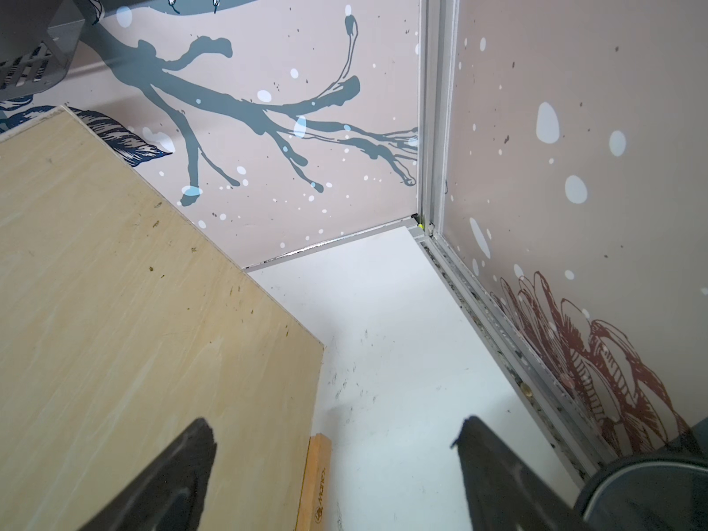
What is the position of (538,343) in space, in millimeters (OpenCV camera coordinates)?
(241, 96, 409)

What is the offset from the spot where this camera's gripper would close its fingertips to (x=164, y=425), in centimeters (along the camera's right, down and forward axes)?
(-11.3, 4.3, 8.4)

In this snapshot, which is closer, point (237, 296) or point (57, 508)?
point (57, 508)

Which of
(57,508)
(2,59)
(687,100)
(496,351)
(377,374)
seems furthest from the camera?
(496,351)

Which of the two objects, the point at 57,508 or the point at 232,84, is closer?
the point at 57,508

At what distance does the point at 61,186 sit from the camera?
16.9cm

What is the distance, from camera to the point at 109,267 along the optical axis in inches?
7.03

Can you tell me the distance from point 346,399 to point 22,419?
0.939 ft

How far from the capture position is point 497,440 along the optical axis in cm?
8.4

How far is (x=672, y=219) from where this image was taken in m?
0.207

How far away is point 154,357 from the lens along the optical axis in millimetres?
186

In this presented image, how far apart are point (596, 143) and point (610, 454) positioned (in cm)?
30.8

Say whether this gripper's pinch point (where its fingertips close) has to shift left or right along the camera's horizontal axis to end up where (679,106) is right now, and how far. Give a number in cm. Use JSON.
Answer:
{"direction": "right", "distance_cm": 19.4}

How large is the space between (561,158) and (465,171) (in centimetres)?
18.7

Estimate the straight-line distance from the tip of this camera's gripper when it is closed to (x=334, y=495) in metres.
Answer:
0.261

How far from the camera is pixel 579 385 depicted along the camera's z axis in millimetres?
358

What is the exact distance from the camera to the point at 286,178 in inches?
19.79

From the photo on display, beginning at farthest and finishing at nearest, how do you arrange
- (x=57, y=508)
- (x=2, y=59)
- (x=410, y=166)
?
(x=410, y=166) > (x=2, y=59) > (x=57, y=508)

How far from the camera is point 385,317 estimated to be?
0.436 meters

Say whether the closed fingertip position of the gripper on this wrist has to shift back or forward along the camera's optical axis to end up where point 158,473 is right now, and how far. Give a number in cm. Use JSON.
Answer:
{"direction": "back", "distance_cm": 2.8}

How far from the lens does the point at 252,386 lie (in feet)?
0.809

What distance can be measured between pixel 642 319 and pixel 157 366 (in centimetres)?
36.3

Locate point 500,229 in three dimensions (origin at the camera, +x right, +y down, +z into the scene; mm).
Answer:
(193, -44, 409)

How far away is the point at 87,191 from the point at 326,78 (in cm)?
34.9

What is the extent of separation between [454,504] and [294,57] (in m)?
0.517

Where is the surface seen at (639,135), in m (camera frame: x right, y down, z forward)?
(0.189, -0.081, 0.210)
